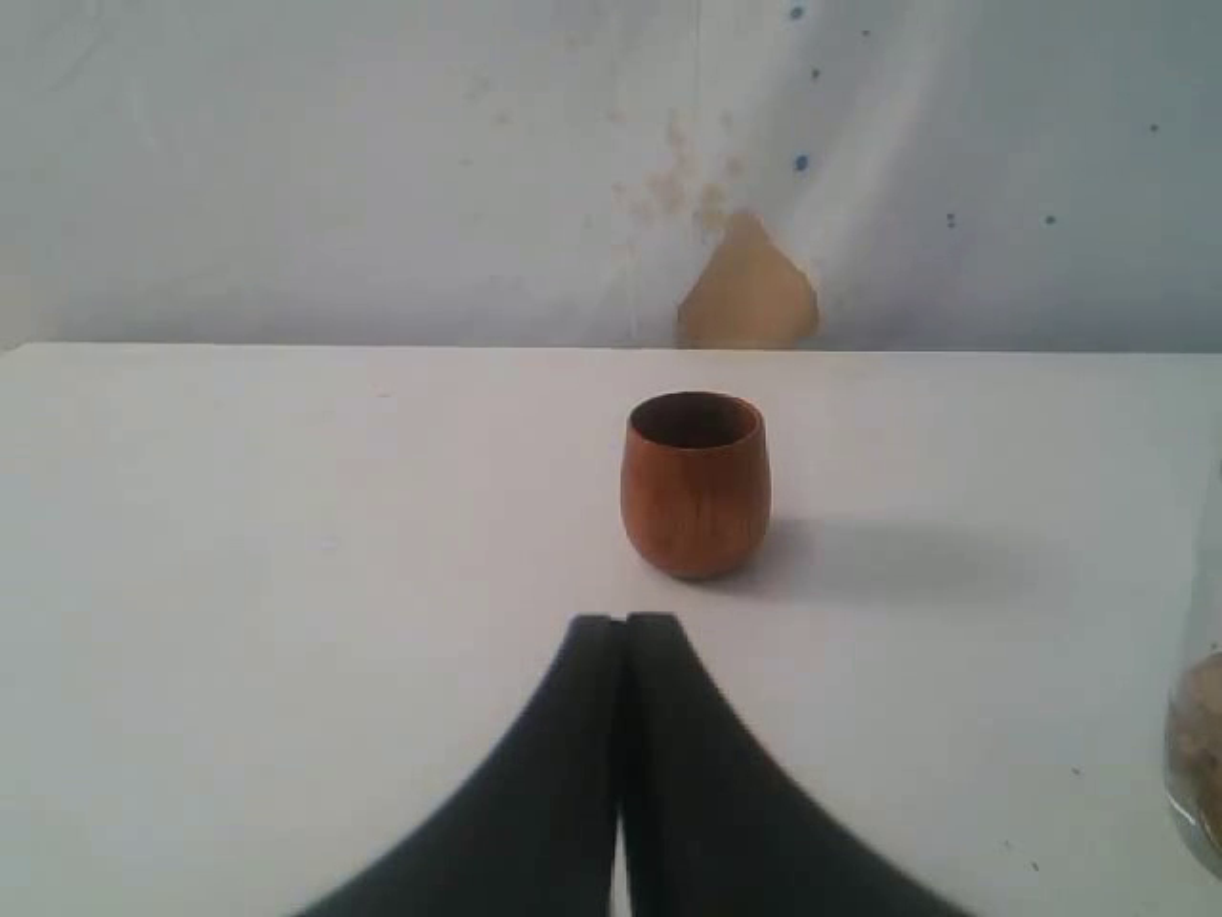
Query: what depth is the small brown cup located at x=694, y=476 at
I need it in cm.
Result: 42.6 centimetres
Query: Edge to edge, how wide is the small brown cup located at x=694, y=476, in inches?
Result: 2.8 inches
